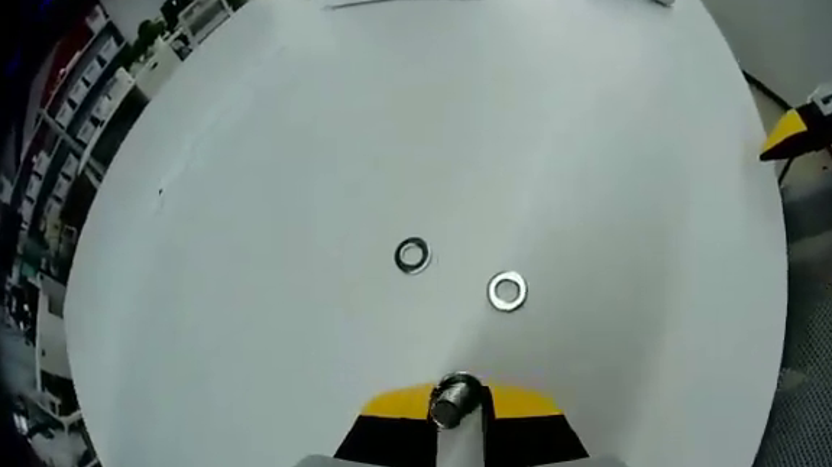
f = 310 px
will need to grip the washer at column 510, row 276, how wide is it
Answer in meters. From the image, the width of the washer at column 510, row 276 is estimated at 0.018 meters.
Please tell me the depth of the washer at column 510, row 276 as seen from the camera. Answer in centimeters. The camera is separated from the washer at column 510, row 276 by 14.9 centimeters.
